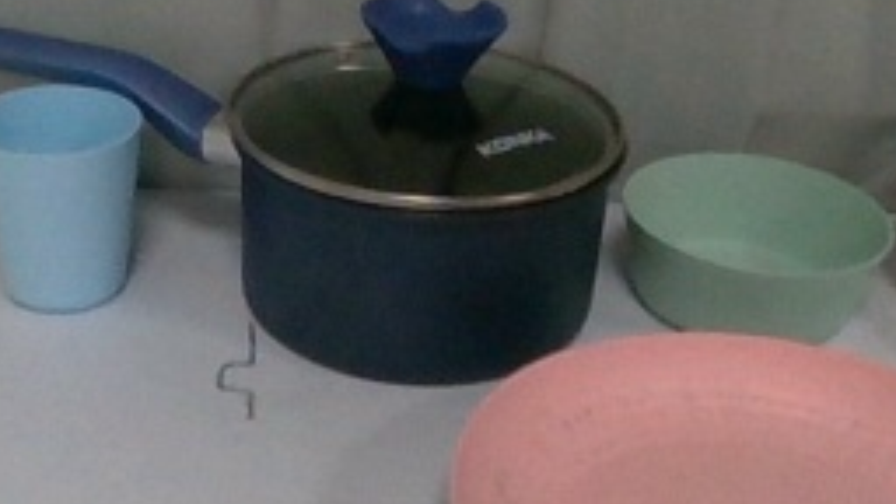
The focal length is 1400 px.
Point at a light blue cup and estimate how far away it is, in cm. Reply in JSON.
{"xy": [50, 148], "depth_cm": 63.6}
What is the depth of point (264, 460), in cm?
53.6
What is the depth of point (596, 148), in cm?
57.0
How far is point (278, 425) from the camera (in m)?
0.557
